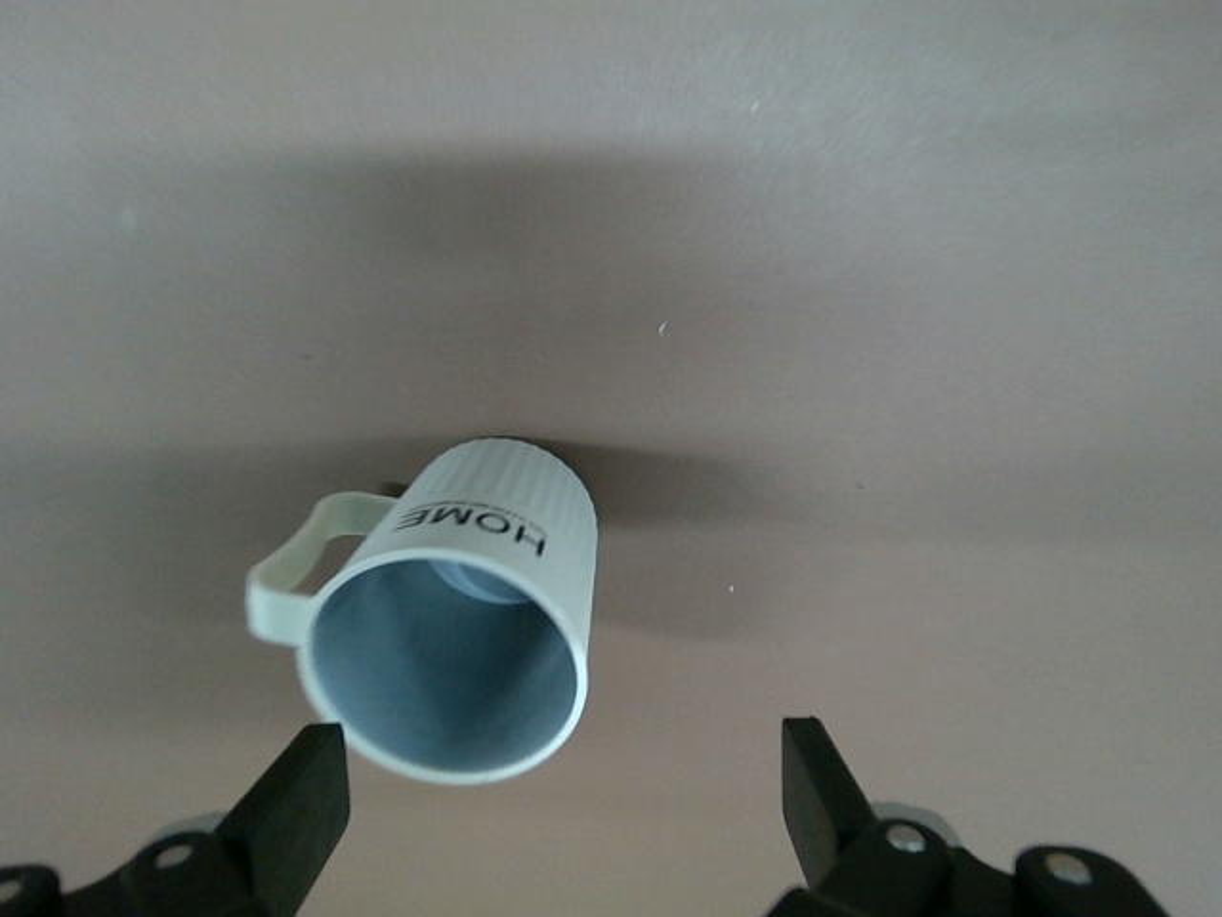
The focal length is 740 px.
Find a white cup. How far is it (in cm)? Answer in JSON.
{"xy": [443, 644], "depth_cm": 28.0}
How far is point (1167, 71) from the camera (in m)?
0.227
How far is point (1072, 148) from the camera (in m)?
0.236
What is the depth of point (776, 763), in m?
0.338
